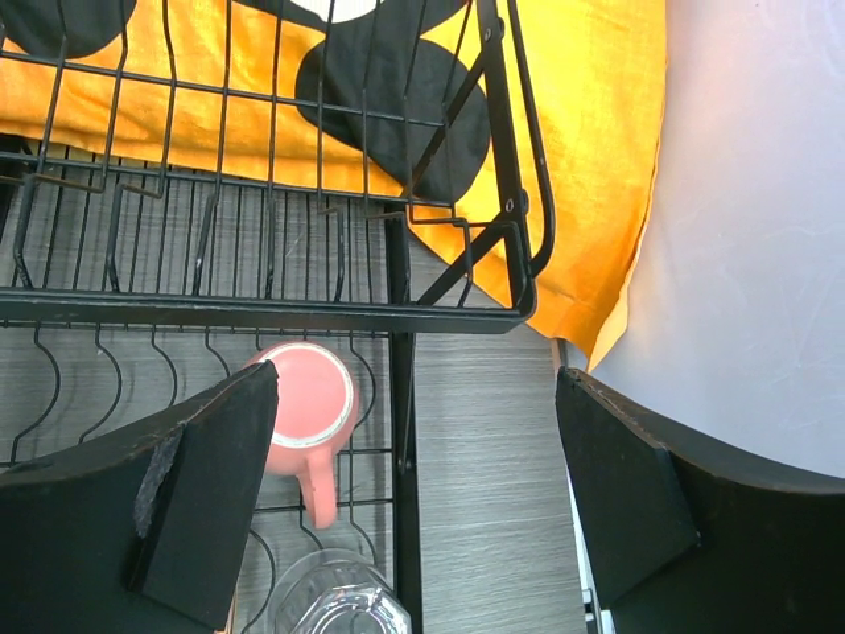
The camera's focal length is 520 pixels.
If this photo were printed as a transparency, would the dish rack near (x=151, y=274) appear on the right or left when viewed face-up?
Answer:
left
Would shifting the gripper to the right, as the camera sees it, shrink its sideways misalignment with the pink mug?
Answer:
no
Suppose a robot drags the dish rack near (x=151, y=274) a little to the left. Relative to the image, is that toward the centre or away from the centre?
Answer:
away from the centre
